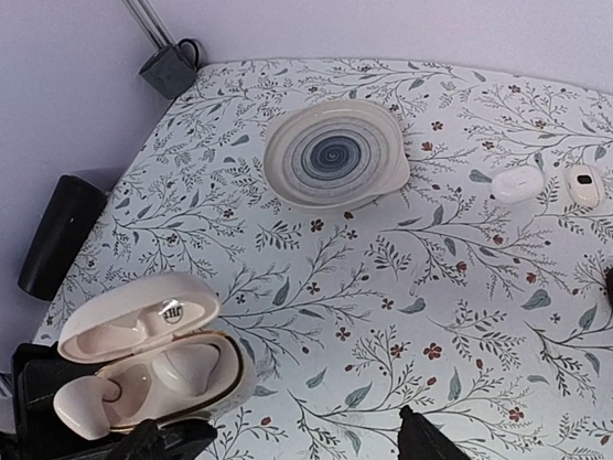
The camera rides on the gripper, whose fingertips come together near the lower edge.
In the wrist camera image, pointing straight at the charging case at [153, 316] requires the gripper to move up.
The left/right displacement of the spiral-patterned plate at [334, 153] relative to the tool tip is 3 in to the right.
From the hand's current position, the charging case at [153, 316] is to the left.
